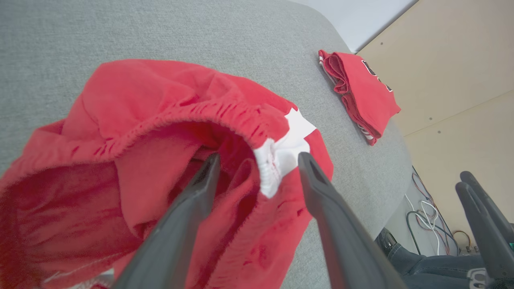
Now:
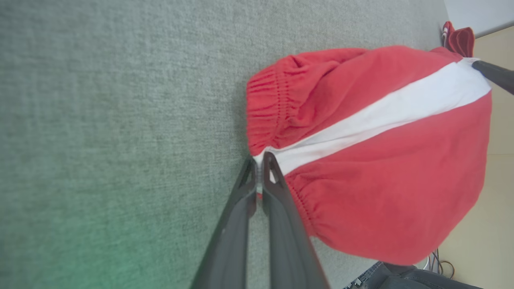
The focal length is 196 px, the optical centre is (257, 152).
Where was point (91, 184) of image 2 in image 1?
out of view
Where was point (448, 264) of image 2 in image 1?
[461, 233]
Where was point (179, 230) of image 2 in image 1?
out of view
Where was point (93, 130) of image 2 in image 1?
out of view
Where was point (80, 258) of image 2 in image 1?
out of view
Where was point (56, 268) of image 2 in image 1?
out of view
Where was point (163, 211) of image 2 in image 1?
out of view
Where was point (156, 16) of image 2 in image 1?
out of view
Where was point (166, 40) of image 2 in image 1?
out of view
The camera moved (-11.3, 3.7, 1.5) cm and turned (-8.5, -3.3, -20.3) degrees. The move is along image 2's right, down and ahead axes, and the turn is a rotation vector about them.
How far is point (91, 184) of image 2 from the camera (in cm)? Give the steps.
In image 1: out of view, so can't triangulate
Estimated depth ≈ 6.9 cm
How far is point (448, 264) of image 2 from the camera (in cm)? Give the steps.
In image 1: (461, 233)
Lens distortion: too large to triangulate
Estimated depth ≈ 122.7 cm
